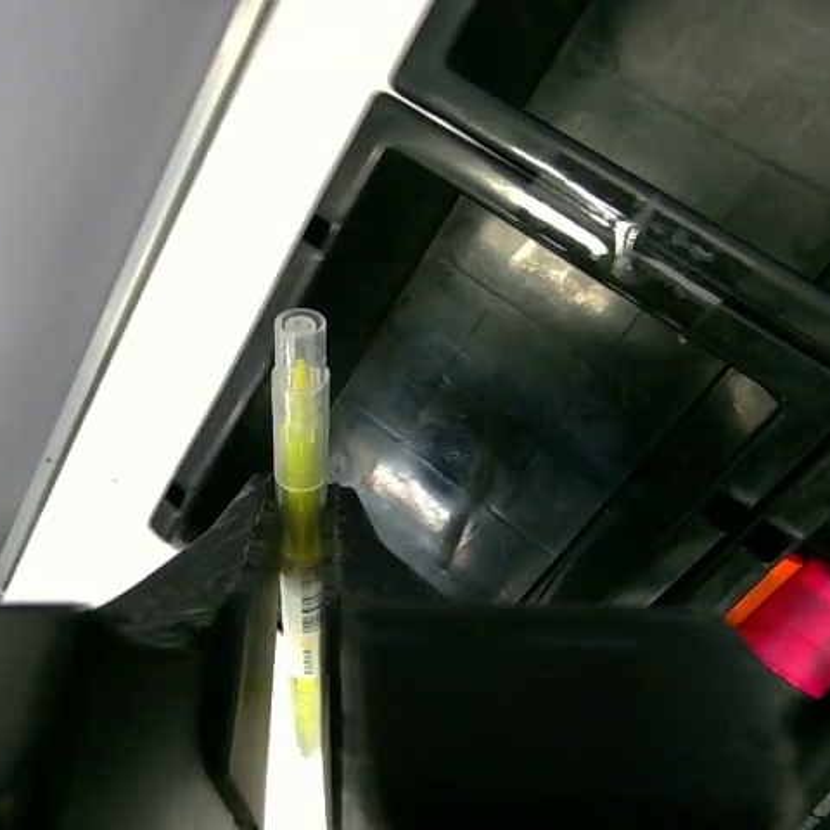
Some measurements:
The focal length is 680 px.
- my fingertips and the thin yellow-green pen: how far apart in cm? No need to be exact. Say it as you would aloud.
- Four centimetres.
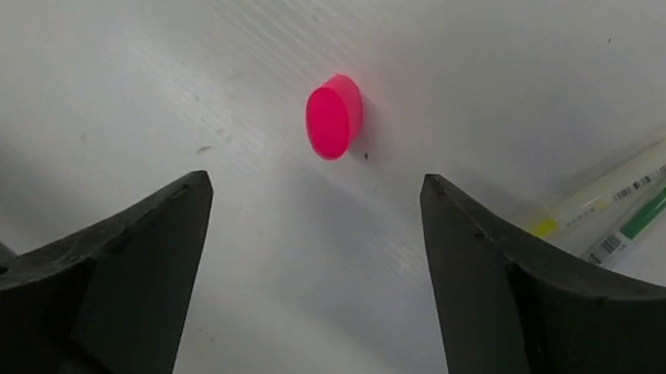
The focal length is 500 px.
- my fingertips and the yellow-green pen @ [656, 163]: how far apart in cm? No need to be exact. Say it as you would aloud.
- Thirteen centimetres.
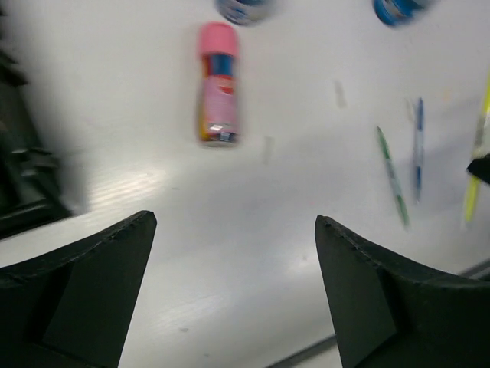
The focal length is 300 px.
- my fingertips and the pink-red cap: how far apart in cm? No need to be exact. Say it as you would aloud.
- Twenty-three centimetres.
